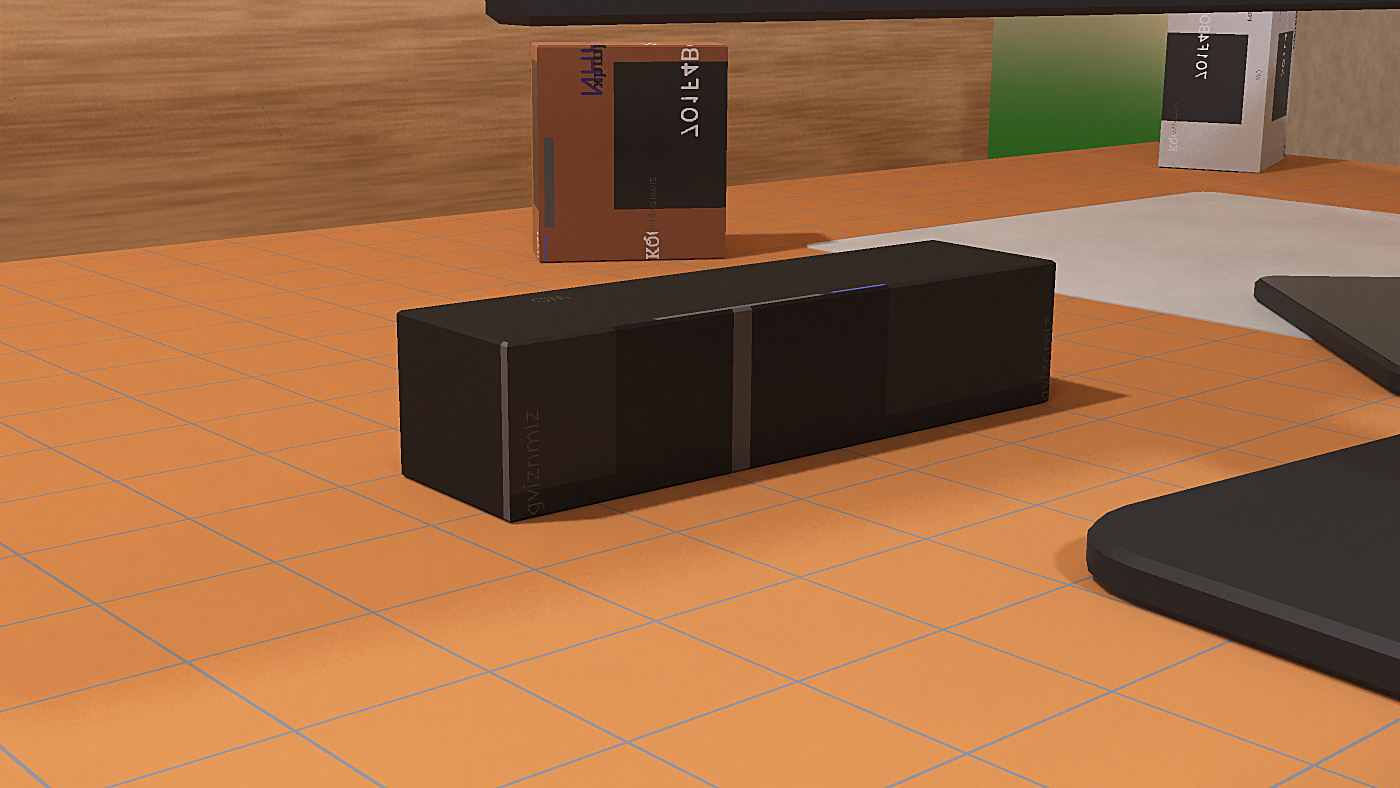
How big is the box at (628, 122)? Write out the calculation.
Actual size ≈ 8.7 cm
Endpoints: (628, 42), (628, 260)
Size in pixels = 260 - 42 = 218 px
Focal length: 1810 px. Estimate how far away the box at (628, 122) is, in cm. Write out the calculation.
Distance from the camera = focal length * actual size / size in pixels = 1810 * 8.7 / 218 = 72.2 cm
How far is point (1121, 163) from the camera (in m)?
1.094
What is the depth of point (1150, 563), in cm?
34.6
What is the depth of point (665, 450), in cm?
42.1
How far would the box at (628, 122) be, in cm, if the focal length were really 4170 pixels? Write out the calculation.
Distance from the camera = focal length * actual size / size in pixels = 4170 * 8.7 / 218 = 166.4 cm
